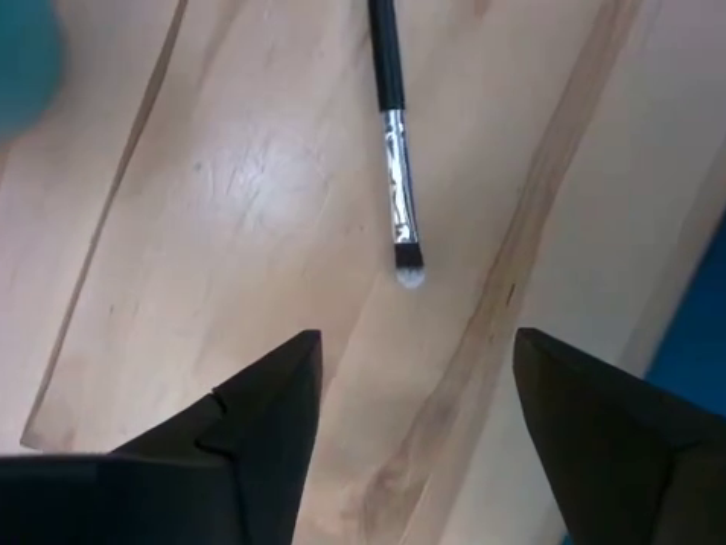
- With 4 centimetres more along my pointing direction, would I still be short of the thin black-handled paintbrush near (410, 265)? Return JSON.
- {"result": true}
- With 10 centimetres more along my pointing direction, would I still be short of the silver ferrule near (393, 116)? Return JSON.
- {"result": false}
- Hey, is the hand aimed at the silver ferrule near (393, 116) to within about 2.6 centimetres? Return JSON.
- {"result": false}
